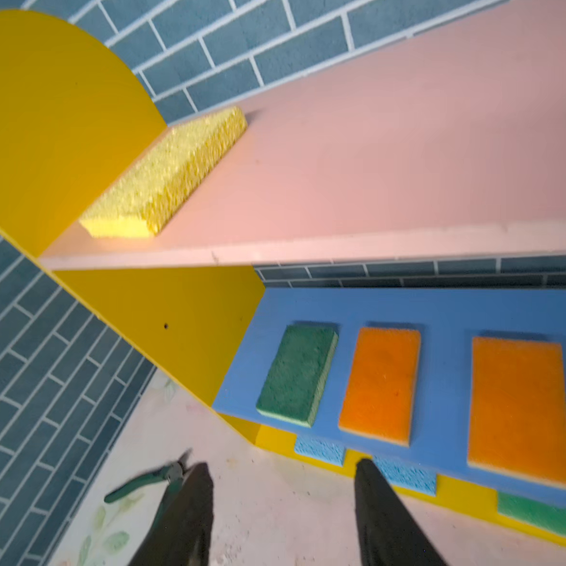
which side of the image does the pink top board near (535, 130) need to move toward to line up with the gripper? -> left
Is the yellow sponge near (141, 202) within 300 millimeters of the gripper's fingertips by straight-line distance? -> yes
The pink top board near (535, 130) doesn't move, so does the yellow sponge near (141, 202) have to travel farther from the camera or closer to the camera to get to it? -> closer
